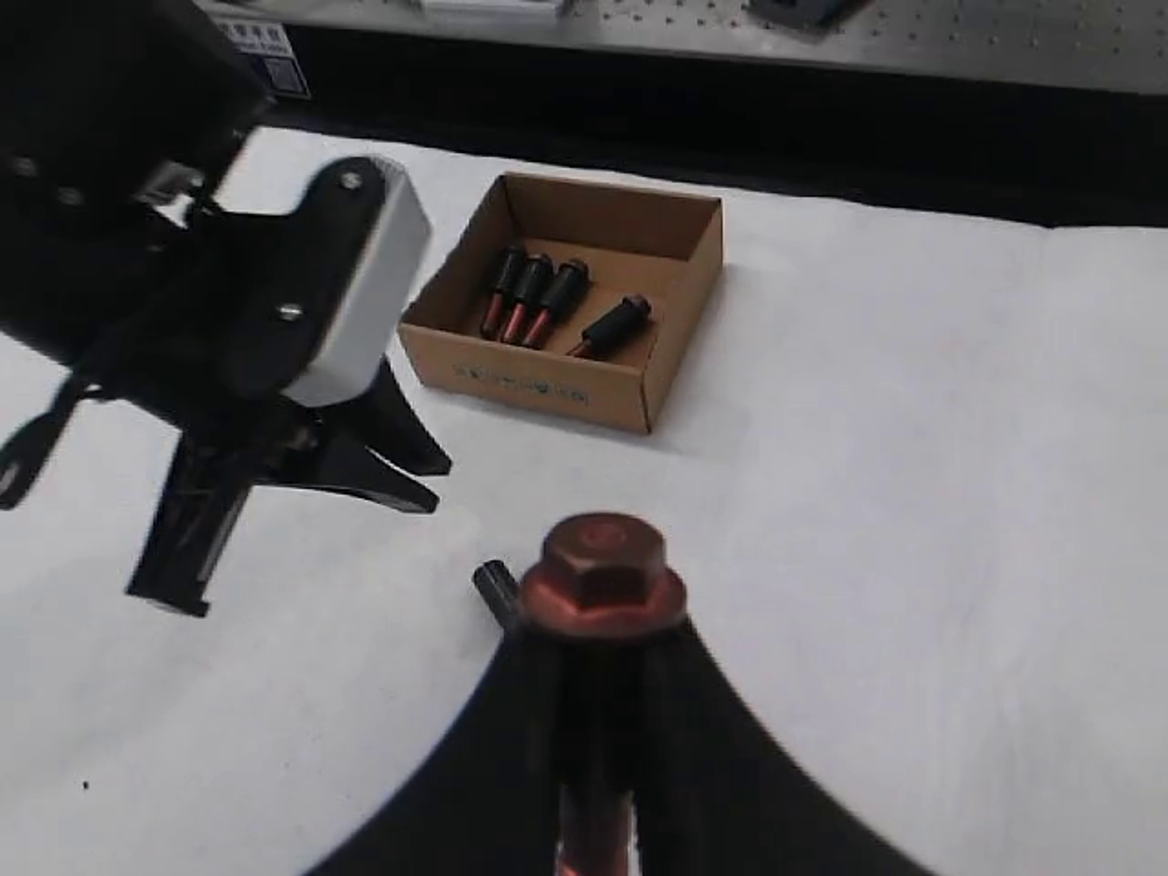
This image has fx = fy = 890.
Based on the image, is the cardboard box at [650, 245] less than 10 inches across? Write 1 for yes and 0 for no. 1
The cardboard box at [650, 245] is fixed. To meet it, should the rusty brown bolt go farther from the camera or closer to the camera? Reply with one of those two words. farther
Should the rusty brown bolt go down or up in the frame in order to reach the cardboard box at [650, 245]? up
